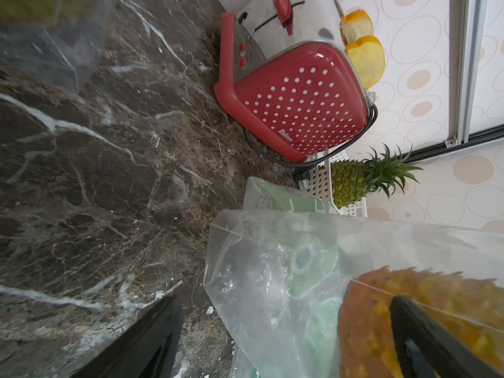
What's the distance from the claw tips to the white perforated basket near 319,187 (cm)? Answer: 40.1 cm
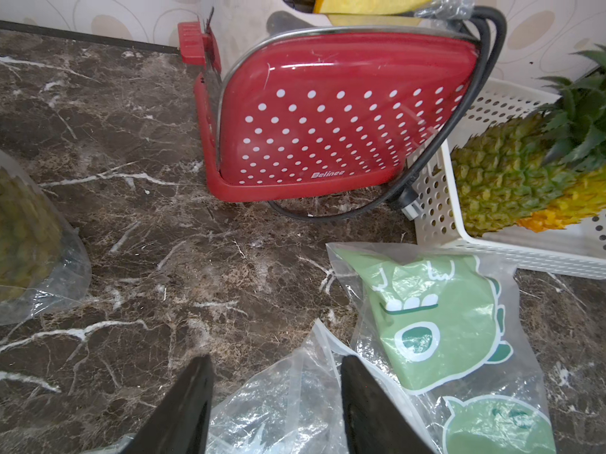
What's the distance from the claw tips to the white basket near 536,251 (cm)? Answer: 35.6 cm
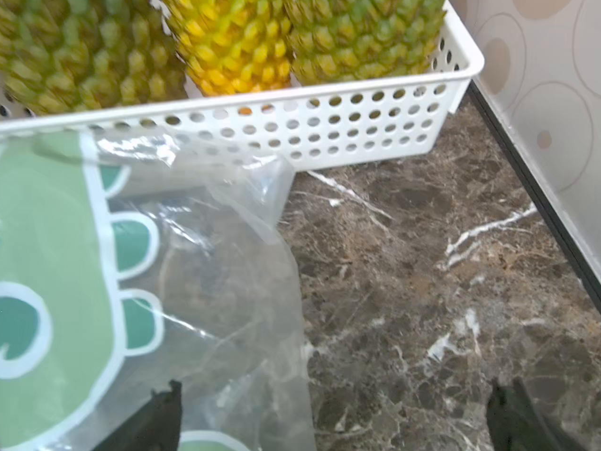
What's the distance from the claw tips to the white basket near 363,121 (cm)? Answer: 17.8 cm
